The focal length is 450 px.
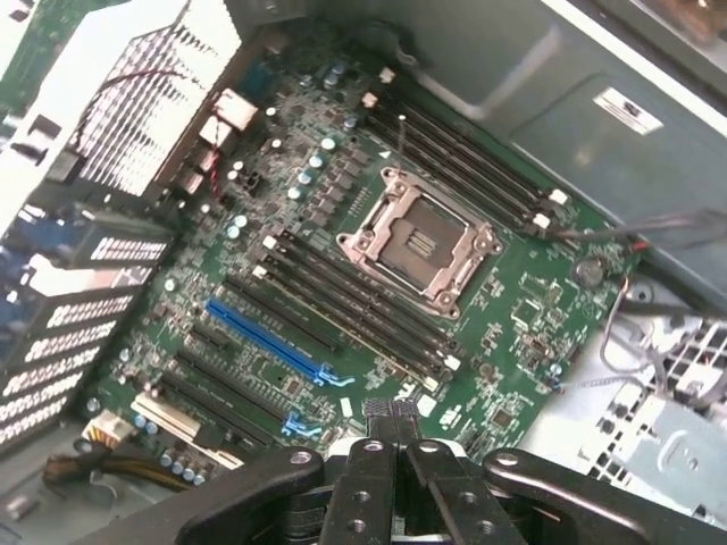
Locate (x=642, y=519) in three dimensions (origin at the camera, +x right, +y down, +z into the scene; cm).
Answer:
(5.0, 4.3, 7.9)

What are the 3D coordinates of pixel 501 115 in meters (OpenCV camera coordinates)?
(0.091, -0.106, 0.290)

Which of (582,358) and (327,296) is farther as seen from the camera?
(582,358)

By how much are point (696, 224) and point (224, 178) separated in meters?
0.29

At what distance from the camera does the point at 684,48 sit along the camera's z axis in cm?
17.1

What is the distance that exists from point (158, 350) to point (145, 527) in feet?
0.86

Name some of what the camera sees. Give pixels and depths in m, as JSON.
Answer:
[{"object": "empty CPU socket", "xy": [418, 241], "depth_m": 0.319}]

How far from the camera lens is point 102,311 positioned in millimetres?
268

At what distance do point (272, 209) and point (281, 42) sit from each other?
0.353ft

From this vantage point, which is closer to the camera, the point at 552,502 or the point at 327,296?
the point at 552,502

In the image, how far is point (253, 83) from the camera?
0.994ft

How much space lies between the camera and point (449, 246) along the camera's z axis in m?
0.32

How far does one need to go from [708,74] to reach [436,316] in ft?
0.66

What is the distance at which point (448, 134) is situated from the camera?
1.037 ft

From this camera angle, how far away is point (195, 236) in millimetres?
312

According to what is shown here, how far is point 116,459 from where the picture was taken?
289 mm

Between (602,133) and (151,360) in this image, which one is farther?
(151,360)

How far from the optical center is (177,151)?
0.916ft
